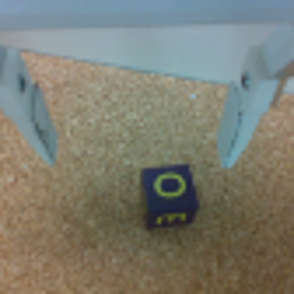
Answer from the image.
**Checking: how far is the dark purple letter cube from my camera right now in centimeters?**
25.7 cm

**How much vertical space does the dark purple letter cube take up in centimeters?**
3.4 cm

